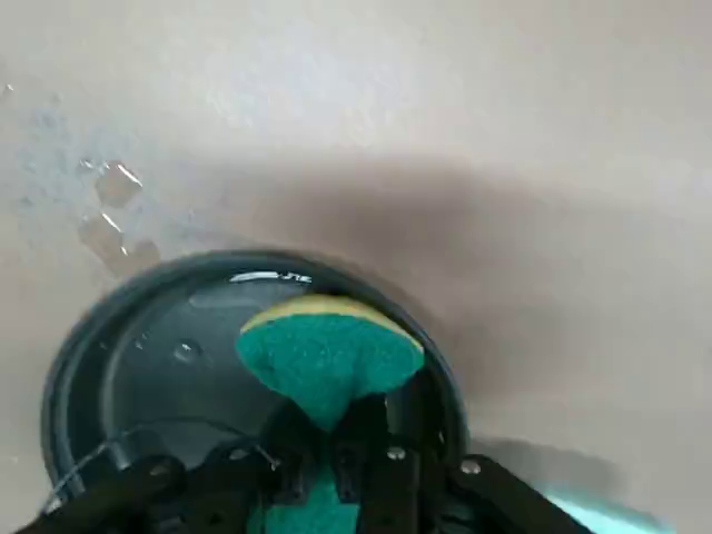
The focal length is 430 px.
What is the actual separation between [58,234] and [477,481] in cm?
17.7

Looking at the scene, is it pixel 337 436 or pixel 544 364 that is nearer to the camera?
pixel 337 436

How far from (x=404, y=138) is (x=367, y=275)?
5.4cm

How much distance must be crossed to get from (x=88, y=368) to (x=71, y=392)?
0.01 meters

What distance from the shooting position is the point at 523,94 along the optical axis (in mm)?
154

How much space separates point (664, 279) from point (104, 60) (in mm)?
230

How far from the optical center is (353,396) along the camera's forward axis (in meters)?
0.13

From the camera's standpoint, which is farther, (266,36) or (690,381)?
(690,381)

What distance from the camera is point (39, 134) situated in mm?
162

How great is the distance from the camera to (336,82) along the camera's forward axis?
6.08 inches

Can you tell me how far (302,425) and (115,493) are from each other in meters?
0.05

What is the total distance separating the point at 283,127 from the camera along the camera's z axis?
0.16m

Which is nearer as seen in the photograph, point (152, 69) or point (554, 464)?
point (152, 69)

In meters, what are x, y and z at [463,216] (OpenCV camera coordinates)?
(0.040, -0.021, 0.166)

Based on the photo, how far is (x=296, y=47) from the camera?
152 mm

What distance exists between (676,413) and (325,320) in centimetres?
16.7

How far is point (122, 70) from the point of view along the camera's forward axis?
6.10 inches

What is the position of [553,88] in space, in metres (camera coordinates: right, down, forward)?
(0.070, -0.066, 0.153)

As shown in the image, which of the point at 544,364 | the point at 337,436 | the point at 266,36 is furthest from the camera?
the point at 544,364

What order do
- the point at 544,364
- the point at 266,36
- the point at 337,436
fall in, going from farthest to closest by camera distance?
the point at 544,364, the point at 266,36, the point at 337,436

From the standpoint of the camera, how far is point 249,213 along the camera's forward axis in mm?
168

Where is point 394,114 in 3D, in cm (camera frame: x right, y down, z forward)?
(1.3, -5.8, 15.7)

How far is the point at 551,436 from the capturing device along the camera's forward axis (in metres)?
0.19
